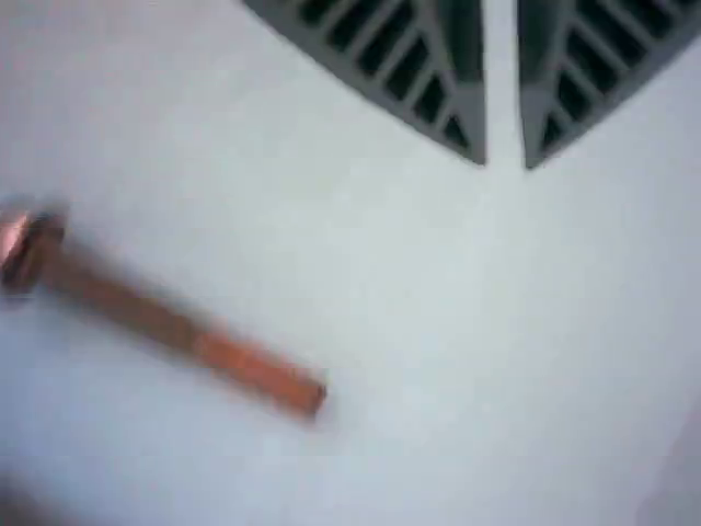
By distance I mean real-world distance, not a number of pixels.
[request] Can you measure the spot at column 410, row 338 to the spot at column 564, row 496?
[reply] 0.102 m
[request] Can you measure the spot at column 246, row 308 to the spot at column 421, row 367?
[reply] 0.087 m
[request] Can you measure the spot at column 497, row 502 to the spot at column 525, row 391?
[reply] 0.052 m
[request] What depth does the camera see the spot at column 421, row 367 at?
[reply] 0.235 m
